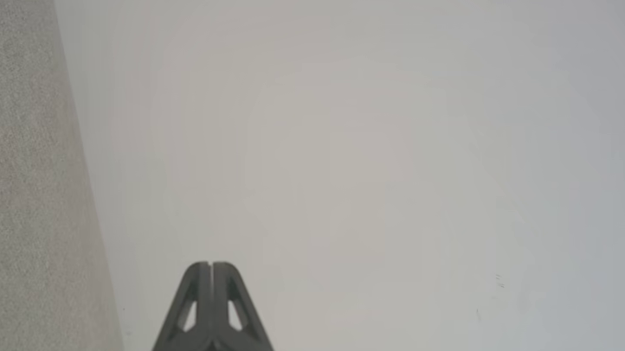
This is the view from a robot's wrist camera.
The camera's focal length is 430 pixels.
From the lens, the point at 68,258 is about 322 millimeters away.
The point at 64,339 is at a depth of 307 millimeters.
Judging by eye, the point at 15,128 is 244 millimeters from the camera.
In this image, the depth of the point at 71,293 is roughly 326 millimeters.
The camera is separated from the point at 43,48 by 302 millimeters.
